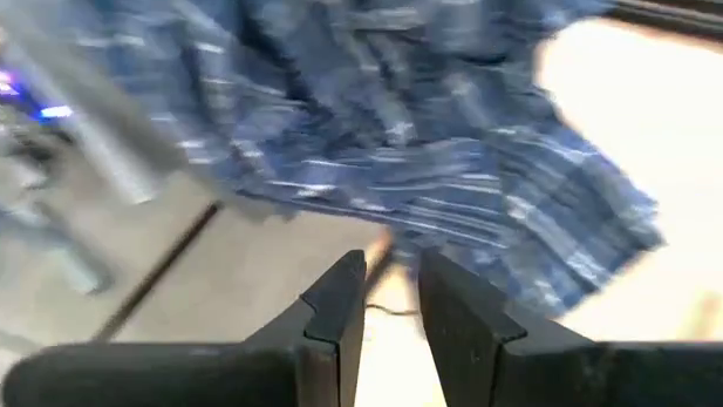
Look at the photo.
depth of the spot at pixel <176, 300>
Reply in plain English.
The spot at pixel <176, 300> appears at a camera distance of 56.8 inches.
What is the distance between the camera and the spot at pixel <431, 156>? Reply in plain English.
The distance from the camera to the spot at pixel <431, 156> is 19.3 inches.
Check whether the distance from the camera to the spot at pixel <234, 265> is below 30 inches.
No
